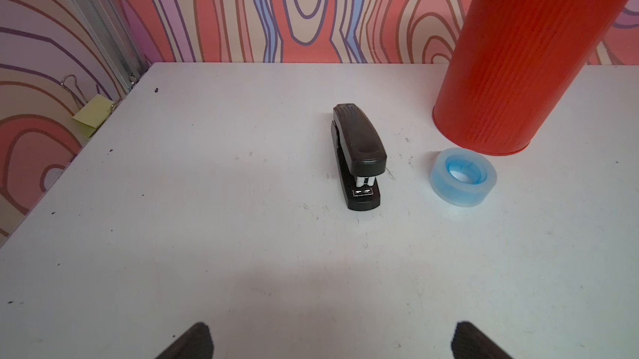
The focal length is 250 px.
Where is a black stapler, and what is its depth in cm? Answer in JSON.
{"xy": [360, 149], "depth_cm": 19.3}
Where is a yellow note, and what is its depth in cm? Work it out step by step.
Pixel: (92, 116)
Edge pixels: (80, 127), (109, 99)
Span in pixels = √((109 − 80)² + (127 − 99)²) = 40 px
Actual span ≈ 4.7 cm
Depth = focal length × actual span / span in pixels = 250 × 4.7 / 40 = 29.4 cm
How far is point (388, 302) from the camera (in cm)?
17.0
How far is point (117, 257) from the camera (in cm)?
18.5
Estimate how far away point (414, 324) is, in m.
0.16
